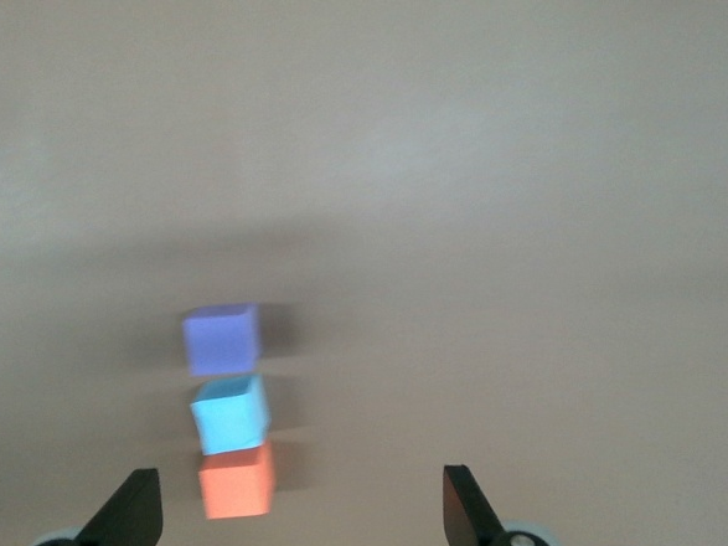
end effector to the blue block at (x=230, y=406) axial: 329 mm.
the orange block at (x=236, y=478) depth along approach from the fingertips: 337 mm.
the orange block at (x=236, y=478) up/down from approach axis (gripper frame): Down by 174 mm.
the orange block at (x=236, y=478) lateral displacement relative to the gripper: Left by 92 mm.
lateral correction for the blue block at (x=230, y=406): Left.
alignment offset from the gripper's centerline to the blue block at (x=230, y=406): Left by 95 mm; down by 90 mm.
